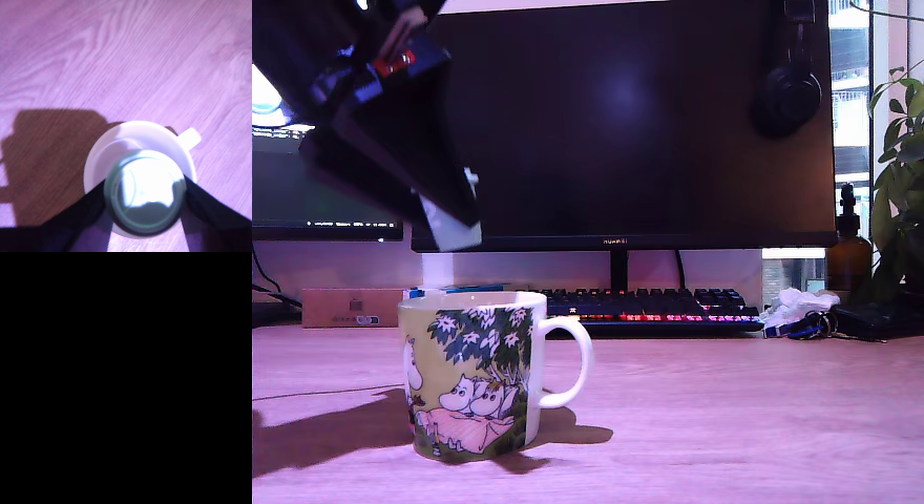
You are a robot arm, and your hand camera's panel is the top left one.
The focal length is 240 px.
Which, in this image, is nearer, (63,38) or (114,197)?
(114,197)

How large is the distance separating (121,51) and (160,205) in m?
0.23

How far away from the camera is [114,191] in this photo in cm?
9.5

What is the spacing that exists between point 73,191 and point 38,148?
0.187 ft

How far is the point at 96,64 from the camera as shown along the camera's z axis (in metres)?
0.28

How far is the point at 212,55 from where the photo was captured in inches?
11.86

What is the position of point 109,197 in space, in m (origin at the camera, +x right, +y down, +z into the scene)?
(-0.007, 0.029, 0.095)

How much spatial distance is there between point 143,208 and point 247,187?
8.24 inches

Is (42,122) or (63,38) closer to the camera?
(42,122)

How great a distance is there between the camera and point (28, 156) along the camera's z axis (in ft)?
0.80

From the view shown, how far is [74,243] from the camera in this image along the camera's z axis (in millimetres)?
71

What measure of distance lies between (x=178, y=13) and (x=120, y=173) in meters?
0.29

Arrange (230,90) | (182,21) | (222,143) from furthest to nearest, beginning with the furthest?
(182,21)
(230,90)
(222,143)

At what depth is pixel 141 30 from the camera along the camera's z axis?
0.30 m

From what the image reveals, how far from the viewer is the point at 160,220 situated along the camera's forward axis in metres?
0.09

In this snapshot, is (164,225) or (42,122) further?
(42,122)

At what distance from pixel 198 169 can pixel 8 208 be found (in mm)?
193

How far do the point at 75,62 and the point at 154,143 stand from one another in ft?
0.49

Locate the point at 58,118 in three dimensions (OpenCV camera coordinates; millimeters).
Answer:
(-72, -8, 257)

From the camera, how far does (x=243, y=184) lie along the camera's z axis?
10.07 inches

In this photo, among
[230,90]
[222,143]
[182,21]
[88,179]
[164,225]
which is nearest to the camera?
[164,225]

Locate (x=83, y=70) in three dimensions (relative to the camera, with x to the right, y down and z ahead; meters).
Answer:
(-0.049, -0.064, 0.277)

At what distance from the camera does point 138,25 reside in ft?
0.99
